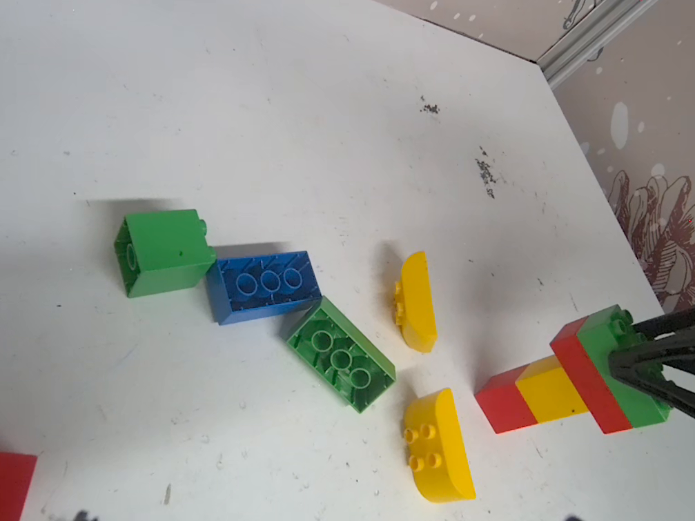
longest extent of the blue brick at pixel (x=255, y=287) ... 6.8 cm
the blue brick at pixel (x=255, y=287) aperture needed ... 3.6 cm
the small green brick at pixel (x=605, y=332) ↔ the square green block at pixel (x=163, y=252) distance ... 26.3 cm
